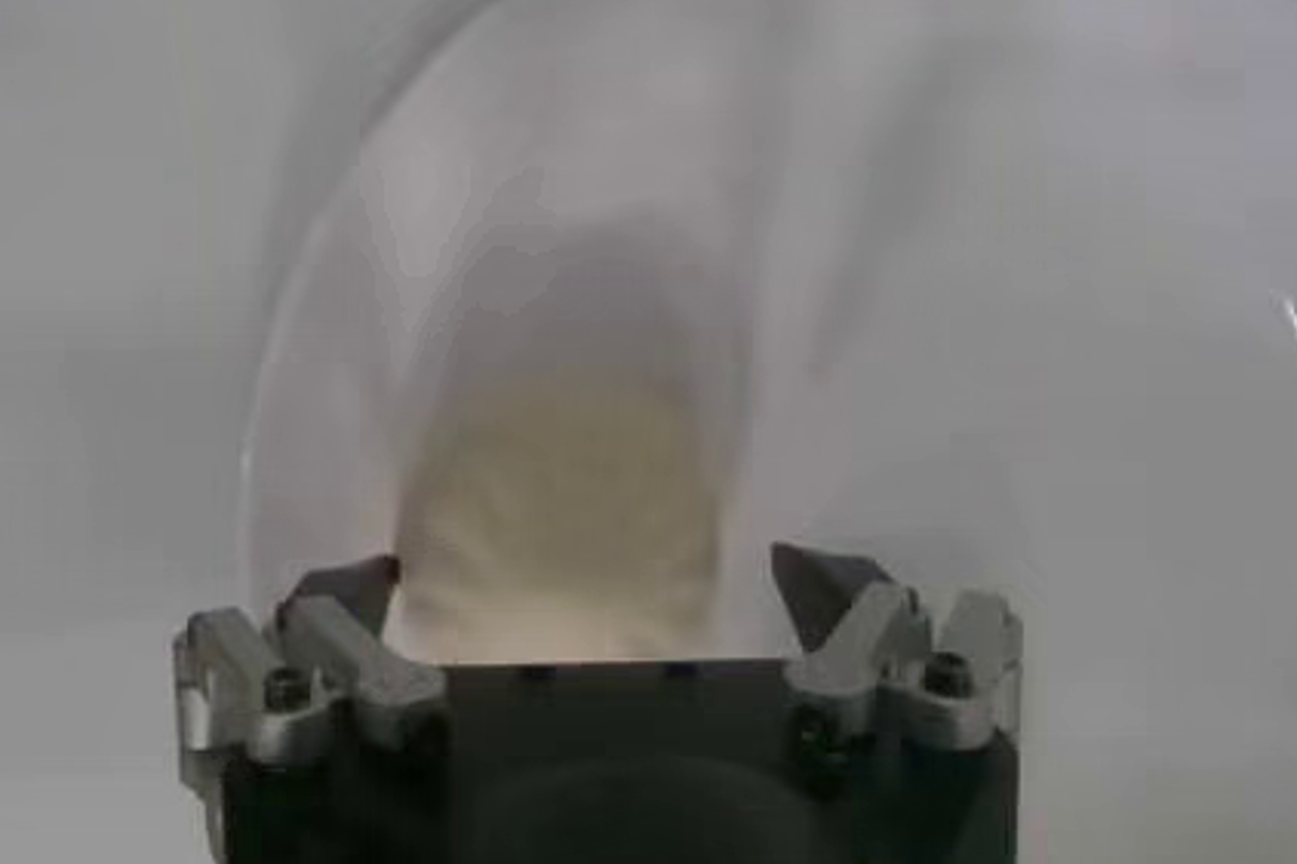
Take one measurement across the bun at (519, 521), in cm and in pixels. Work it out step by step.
Actual size ≈ 8.2 cm
Edges: (404, 521), (720, 521)
Apparent size = 720 − 404 = 316 px
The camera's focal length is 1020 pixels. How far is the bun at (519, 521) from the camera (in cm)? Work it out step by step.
Depth = focal length × actual size ÷ apparent size = 1020 × 8.2 ÷ 316 = 26.5 cm
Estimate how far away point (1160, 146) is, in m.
0.26
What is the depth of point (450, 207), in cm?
24.8
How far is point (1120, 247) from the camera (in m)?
0.26
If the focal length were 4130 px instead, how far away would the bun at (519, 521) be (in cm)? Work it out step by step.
Depth = focal length × actual size ÷ apparent size = 4130 × 8.2 ÷ 316 = 107.2 cm
